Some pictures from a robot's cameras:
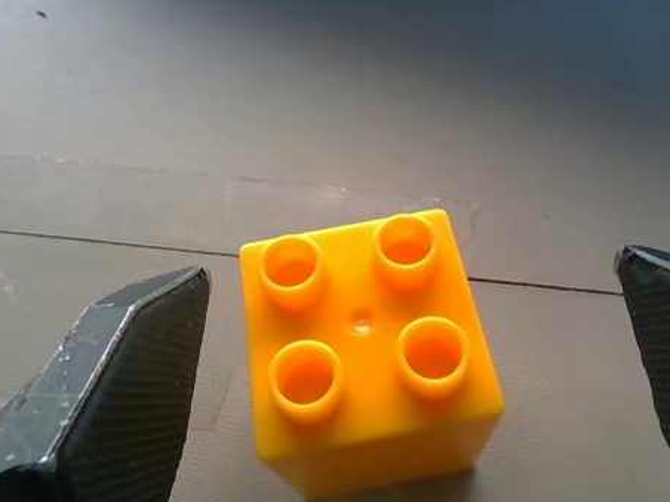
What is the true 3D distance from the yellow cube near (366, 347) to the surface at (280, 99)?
About 3.9 in, straight-line.
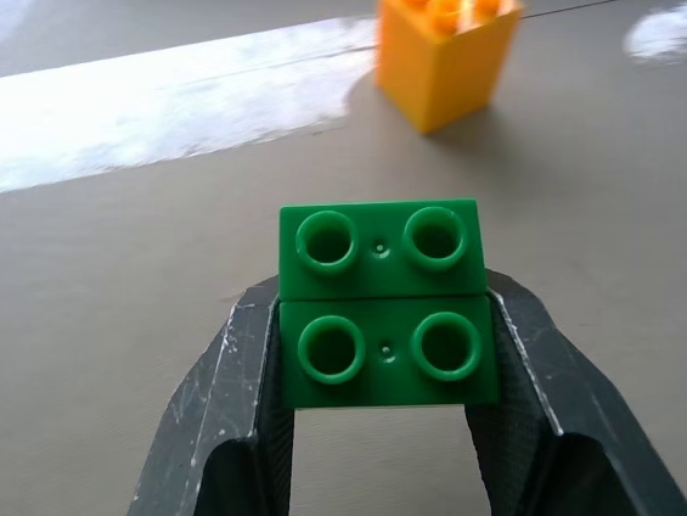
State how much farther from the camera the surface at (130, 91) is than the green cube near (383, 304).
4.1 in.
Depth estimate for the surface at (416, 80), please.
I'd estimate 6.1 in.
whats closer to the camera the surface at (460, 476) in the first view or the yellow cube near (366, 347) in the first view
That's the yellow cube near (366, 347) in the first view.
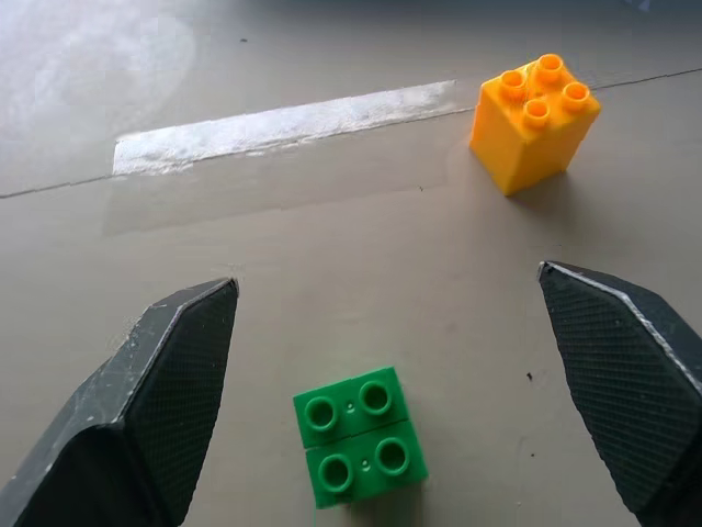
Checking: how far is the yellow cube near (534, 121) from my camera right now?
Depth: 5.9 in.
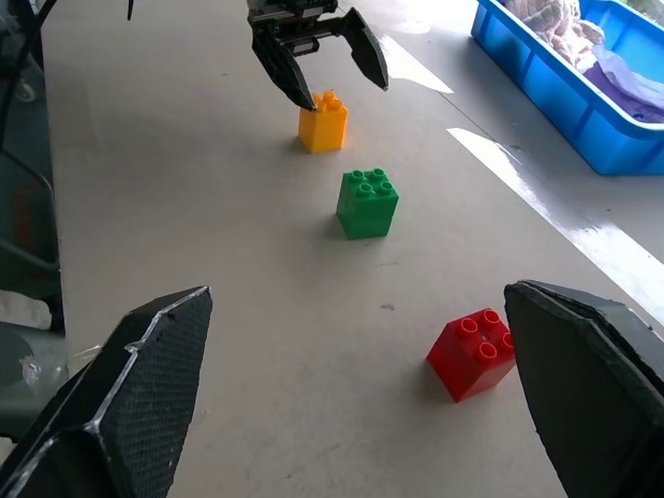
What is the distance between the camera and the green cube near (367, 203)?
That's 11.0 in.
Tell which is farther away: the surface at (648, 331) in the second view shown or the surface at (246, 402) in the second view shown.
Looks like the surface at (648, 331) in the second view shown.
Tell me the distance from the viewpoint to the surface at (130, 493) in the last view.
The depth is 2.5 in.
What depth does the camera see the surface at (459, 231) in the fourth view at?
I'd say 12.6 in.
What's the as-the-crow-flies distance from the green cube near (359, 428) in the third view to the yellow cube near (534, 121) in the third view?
They're about 4.6 in apart.
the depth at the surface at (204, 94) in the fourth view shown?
15.9 in or so.
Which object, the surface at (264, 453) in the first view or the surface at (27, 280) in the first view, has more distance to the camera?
Probably the surface at (27, 280) in the first view.
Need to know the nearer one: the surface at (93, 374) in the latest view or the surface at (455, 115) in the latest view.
Should be the surface at (93, 374) in the latest view.
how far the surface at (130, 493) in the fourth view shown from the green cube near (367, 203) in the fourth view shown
Best guess: 9.1 in.
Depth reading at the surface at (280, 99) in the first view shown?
6.6 in from the camera.
